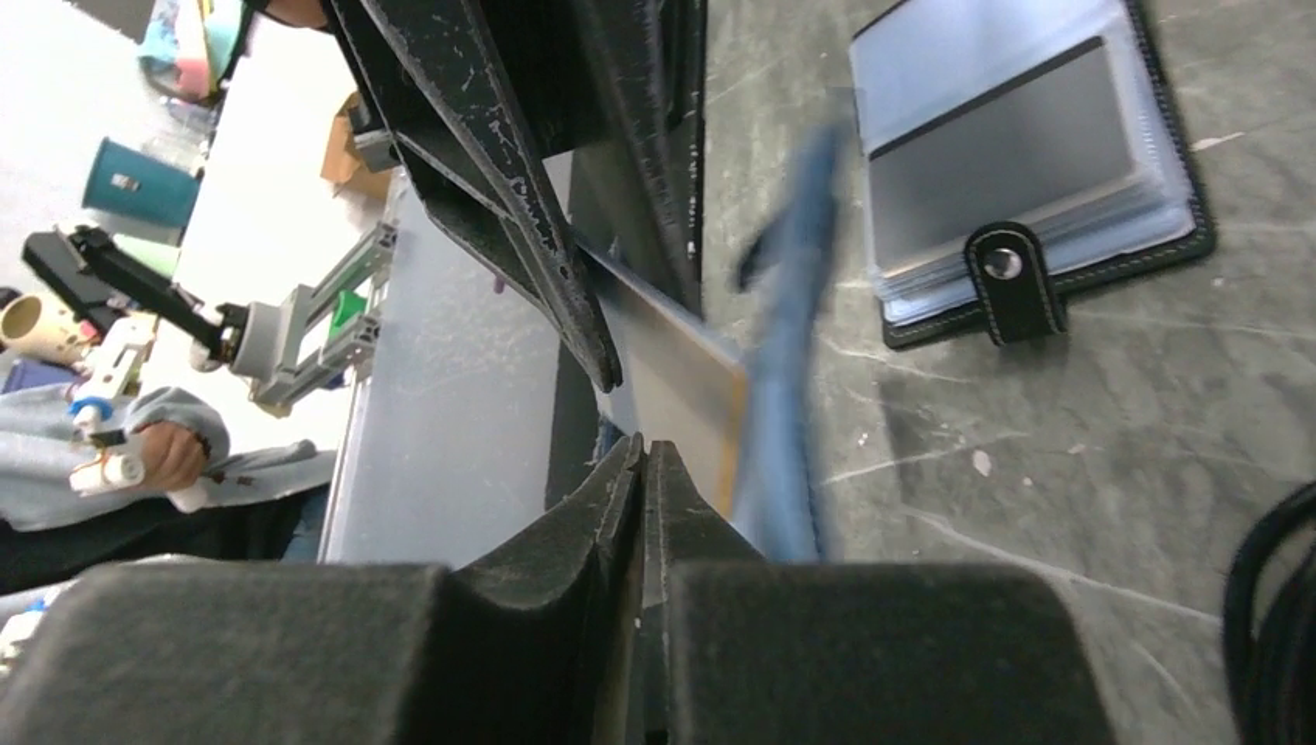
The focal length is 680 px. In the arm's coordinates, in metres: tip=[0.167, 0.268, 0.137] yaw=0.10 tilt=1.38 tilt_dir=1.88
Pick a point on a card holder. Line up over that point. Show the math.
Card holder: pixel (989, 286)
Going straight down, the gripper lands at: (932, 527)
Offset right in the picture ≈ 0.045 m
Offset up in the picture ≈ 0.061 m
Picture right, in the arm's axes = (cos(yaw), sin(yaw)) = (cos(0.10), sin(0.10)) = (0.995, 0.100)
Picture up, in the arm's axes = (-sin(yaw), cos(yaw)) = (-0.100, 0.995)
Move = offset right × picture right + offset up × picture up = 0.045 × (0.995, 0.100) + 0.061 × (-0.100, 0.995) = (0.039, 0.065) m
New position = tip + move = (0.167, 0.268) + (0.039, 0.065) = (0.206, 0.333) m
Distance to move = √(0.039² + 0.065²) = 0.076 m
Lined up to begin with (within 0.02 m)? 0.076 ≥ 0.02, so no
